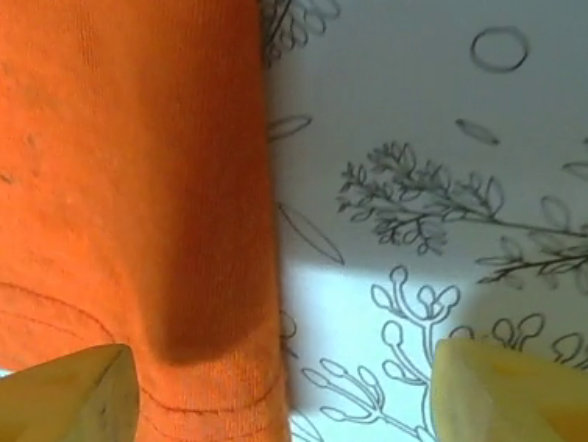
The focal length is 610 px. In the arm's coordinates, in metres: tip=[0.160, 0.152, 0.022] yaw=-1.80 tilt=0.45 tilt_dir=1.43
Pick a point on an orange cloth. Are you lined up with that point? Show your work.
Orange cloth: at (21, 169)
Going straight down, the gripper lands at: (319, 309)
Offset right in the picture: about -0.059 m
Offset up in the picture: about 0.017 m
Picture right, in the arm's axes = (cos(yaw), sin(yaw)) = (cos(-1.80), sin(-1.80)) = (-0.227, -0.974)
Picture up, in the arm's axes = (-sin(yaw), cos(yaw)) = (0.974, -0.227)
Move = offset right * picture right + offset up * picture up = -0.059 * (-0.227, -0.974) + 0.017 * (0.974, -0.227) = (0.030, 0.054) m
New position = tip + move = (0.160, 0.152) + (0.030, 0.054) = (0.190, 0.206) m
Length of the move = sqrt(0.030^2 + 0.054^2) = 0.062 m
Lined up (within 0.02 m)? 0.062 >= 0.02, so no
